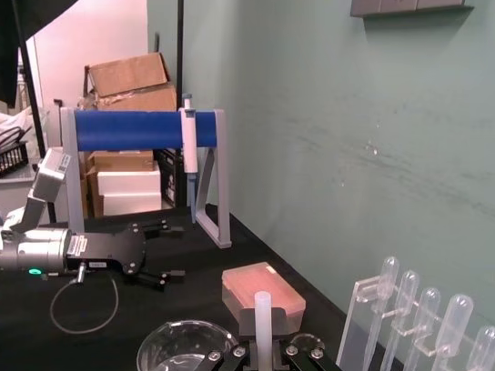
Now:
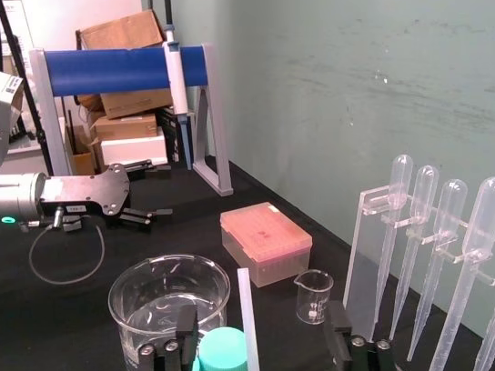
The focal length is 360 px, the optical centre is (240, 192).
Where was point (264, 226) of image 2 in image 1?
[262, 287]
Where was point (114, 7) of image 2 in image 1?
[121, 43]
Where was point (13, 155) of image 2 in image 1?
[12, 184]
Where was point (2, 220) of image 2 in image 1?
[29, 271]
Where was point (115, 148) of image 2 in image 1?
[110, 180]
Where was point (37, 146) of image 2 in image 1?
hidden
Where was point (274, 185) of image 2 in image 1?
[264, 232]
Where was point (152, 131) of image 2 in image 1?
[149, 165]
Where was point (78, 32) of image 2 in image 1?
[87, 67]
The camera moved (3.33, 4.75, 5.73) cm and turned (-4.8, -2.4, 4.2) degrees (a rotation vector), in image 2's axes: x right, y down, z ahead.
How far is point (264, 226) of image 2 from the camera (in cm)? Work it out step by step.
In image 1: (262, 287)
Lens distortion: small
With the camera's turn undone = (262, 287) rotated by (4.8, 2.4, -4.2) degrees = (282, 253)
Parallax in y = 253 - 226 = 27 px
Pixels from centre = 253 - 192 = 61 px
Depth = (focal length * move down - pixels from centre * move ahead) / parallax = (360 * 4.75 - 61 * 5.73) / 27 = (1710 - 349.53) / 27 = 1360.47 / 27 = 50.4 cm
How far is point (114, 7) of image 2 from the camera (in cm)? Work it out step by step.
In image 1: (121, 43)
Lens distortion: small
With the camera's turn undone = (121, 43) rotated by (4.8, 2.4, -4.2) degrees = (121, 18)
Parallax in y = 18 - 7 = 11 px
Pixels from centre = 18 - 192 = -174 px
Depth = (focal length * move down - pixels from centre * move ahead) / parallax = (360 * 4.75 - (-174) * 5.73) / 11 = (1710 - (-997.02)) / 11 = 2707.02 / 11 = 246.1 cm
